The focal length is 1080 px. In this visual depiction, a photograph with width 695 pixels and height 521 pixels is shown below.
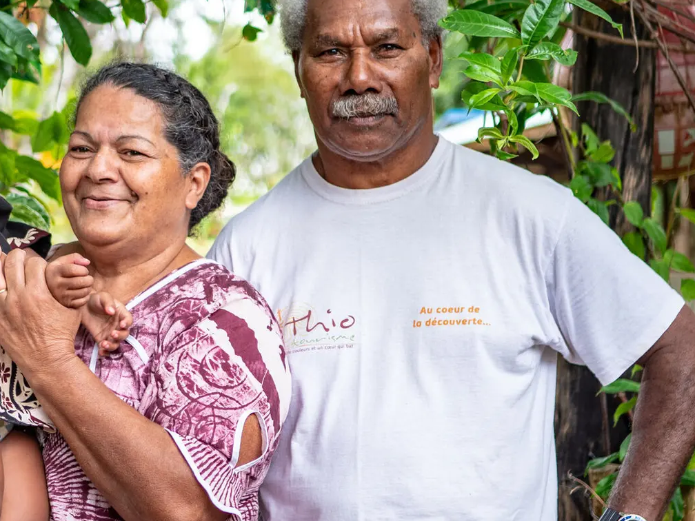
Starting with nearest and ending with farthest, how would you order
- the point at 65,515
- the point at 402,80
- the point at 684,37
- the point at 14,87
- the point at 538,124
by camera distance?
1. the point at 65,515
2. the point at 402,80
3. the point at 684,37
4. the point at 14,87
5. the point at 538,124

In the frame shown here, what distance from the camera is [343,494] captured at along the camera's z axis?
187 cm

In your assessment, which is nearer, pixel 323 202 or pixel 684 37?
pixel 323 202

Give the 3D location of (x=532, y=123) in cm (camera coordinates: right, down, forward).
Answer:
(69, -51, 413)

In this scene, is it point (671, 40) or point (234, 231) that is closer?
point (234, 231)

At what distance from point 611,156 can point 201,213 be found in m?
1.29

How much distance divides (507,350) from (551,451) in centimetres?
25

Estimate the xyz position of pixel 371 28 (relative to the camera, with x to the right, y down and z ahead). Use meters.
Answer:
(0.04, -0.42, 1.99)

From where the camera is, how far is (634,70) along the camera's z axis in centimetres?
290

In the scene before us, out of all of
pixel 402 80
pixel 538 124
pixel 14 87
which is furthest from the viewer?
pixel 538 124

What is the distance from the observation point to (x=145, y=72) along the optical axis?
5.91ft

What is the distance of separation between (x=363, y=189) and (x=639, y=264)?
20.4 inches

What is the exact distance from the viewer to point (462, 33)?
1.90m

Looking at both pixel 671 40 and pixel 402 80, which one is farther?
pixel 671 40

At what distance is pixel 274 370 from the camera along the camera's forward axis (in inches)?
67.4

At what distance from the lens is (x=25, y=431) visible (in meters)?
1.75

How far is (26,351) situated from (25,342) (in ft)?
0.04

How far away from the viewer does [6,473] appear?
5.55 ft

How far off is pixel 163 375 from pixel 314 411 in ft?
1.15

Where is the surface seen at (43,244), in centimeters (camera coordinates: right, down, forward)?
(-59, -3, 204)

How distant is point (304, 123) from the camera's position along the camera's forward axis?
1706 centimetres

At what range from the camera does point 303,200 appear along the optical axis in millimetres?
2117

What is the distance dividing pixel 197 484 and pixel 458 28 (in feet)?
2.92
